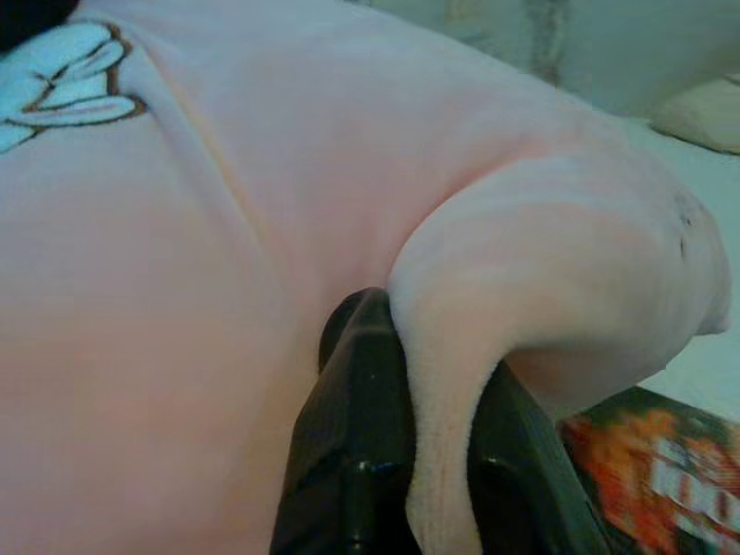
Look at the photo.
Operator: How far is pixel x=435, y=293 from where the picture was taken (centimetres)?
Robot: 7.2 centimetres
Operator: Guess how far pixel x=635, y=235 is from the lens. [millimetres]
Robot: 98 millimetres
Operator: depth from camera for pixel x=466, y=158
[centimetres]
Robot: 12.0 centimetres
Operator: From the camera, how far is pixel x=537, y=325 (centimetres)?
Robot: 7.3 centimetres
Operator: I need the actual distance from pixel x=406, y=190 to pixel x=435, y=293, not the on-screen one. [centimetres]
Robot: 5.2 centimetres
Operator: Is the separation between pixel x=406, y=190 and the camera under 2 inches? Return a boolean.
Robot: false
